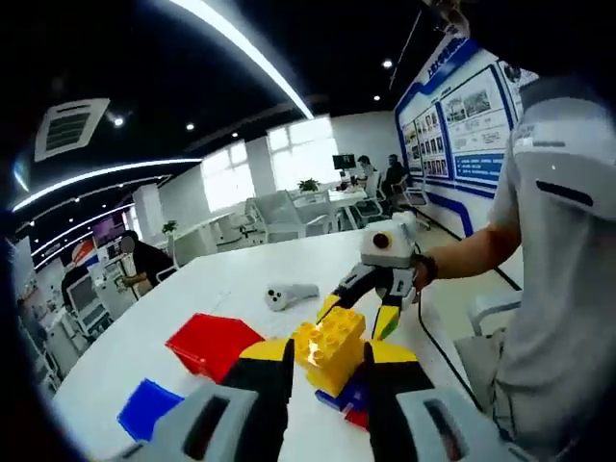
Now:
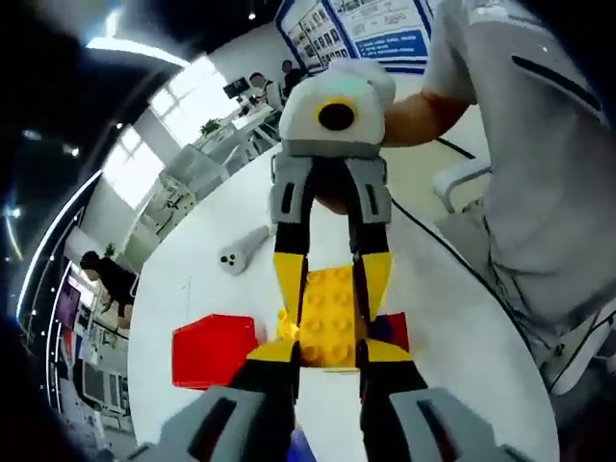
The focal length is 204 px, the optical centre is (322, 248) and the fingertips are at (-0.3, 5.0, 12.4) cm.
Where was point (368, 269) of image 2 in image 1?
[380, 314]
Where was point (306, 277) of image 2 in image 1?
[334, 311]
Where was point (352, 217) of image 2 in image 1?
[386, 294]
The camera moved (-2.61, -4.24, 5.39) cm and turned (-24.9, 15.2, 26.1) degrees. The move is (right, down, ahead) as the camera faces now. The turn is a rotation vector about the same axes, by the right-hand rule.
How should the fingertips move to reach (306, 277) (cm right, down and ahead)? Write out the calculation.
Match in image 1: (334, 311)
Lens distortion: small
With the camera's turn undone = (334, 311) rotated by (24.9, -15.2, -26.1) degrees = (287, 224)
Parallax in y = 224 - 277 = -53 px
Pixels from centre = 224 - 248 = -24 px
Depth = (focal length · move down - pixels from centre · move ahead) / parallax = (204 · (-4.24) - (-24) · 5.39) / (-53) = (-864.96 - (-129.36)) / (-53) = -735.6 / (-53) = 13.9 cm
Right of the camera = (x - centre x) · depth / focal length = (306 - 322) · 13.9 / 204 = -1.1 cm
Down from the camera = (y - centre y) · depth / focal length = (277 - 248) · 13.9 / 204 = 2.0 cm
From the fingertips = (right, down, depth) - fingertips = (-1.1, 2.0, 13.9) - (-0.3, 5.0, 12.4) = (-0.8, -3.0, 1.5) cm
Is that point where the fingertips would close? no
